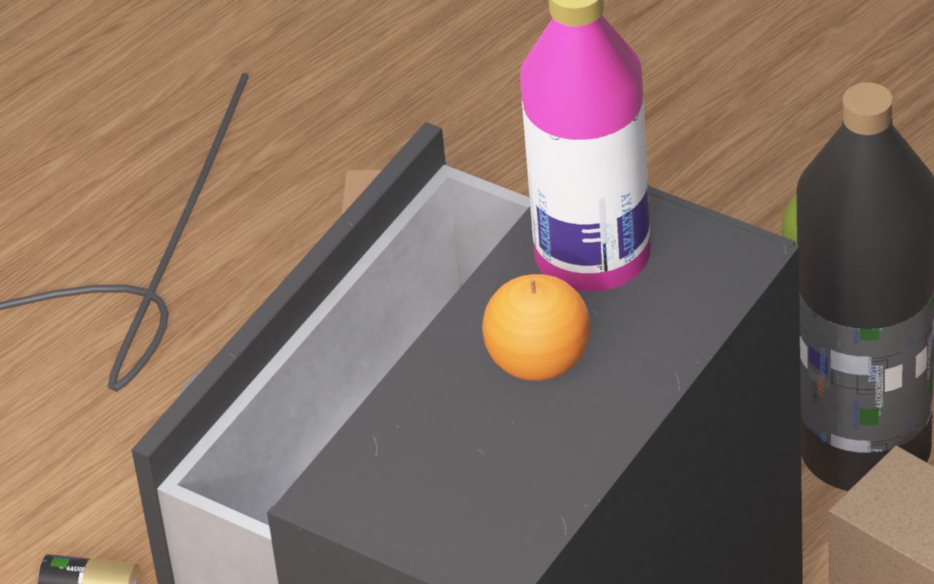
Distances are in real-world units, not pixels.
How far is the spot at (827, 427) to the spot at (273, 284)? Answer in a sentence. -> Going straight from the spot at (827, 427) to the spot at (273, 284) covers 0.44 m.
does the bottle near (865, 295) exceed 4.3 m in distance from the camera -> no
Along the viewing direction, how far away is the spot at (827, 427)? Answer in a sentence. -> The distance from the camera to the spot at (827, 427) is 2.49 m.
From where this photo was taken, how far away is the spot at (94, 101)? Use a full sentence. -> The camera's distance to the spot at (94, 101) comes out to 2.84 m.
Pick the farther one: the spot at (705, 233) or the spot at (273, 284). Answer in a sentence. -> In this photo, of the spot at (705, 233) and the spot at (273, 284), the more distant one is the spot at (273, 284).
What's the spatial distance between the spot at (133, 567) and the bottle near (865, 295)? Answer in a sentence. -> The actual distance between the spot at (133, 567) and the bottle near (865, 295) is close to 0.50 m.
